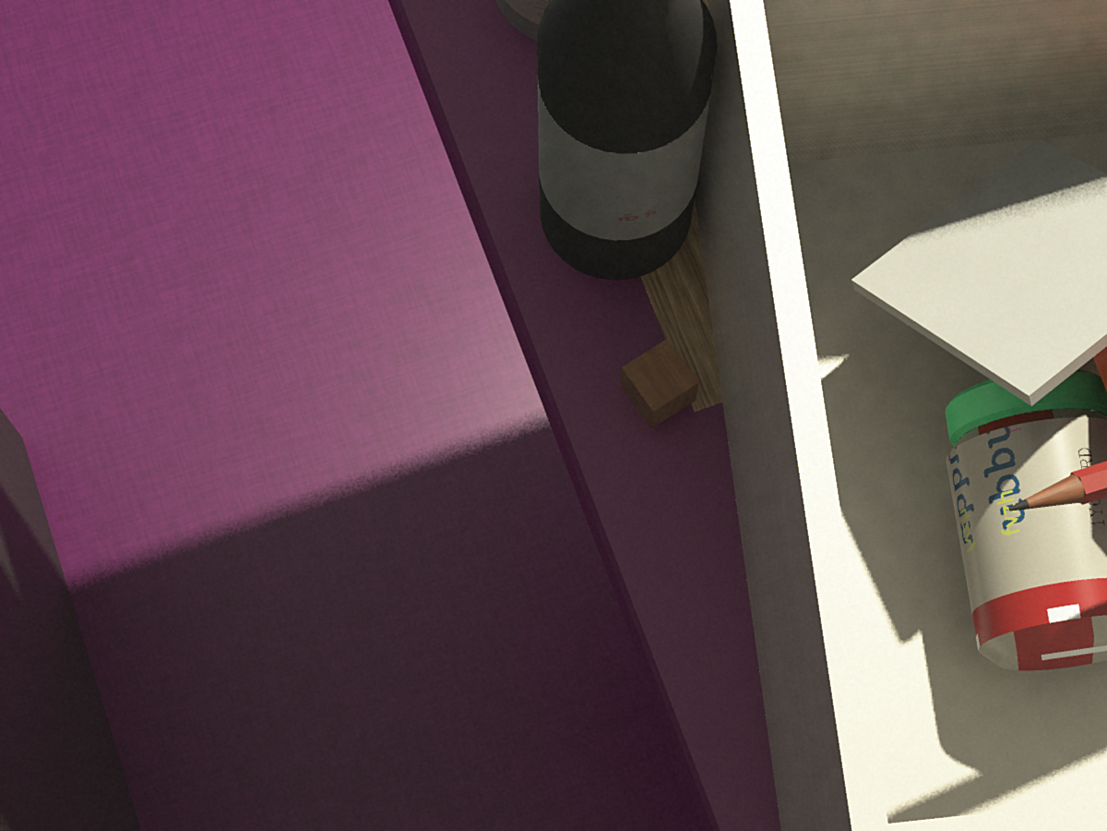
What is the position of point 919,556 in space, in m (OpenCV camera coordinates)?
(0.136, 0.052, 0.813)

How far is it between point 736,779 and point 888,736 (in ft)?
0.188

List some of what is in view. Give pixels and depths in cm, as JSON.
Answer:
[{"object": "cube", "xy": [659, 383], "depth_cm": 81.5}, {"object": "jar", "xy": [1037, 550], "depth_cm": 75.0}]

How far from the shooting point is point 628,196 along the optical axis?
77.4 centimetres

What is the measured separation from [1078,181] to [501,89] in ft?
0.763

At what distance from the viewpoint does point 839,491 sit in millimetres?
820

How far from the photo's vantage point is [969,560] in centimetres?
77.4

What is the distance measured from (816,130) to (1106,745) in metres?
0.253

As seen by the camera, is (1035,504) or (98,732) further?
(98,732)

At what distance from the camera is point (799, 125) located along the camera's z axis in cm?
83.0

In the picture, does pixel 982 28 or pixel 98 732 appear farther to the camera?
pixel 98 732

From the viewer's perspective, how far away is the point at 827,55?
77.8 cm

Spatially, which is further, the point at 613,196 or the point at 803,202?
the point at 803,202

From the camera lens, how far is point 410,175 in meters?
1.682

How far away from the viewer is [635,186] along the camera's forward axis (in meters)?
0.767

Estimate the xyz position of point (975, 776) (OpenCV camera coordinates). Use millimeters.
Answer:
(152, 130, 787)

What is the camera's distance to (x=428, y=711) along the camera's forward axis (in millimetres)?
1552

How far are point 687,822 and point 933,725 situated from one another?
756 millimetres
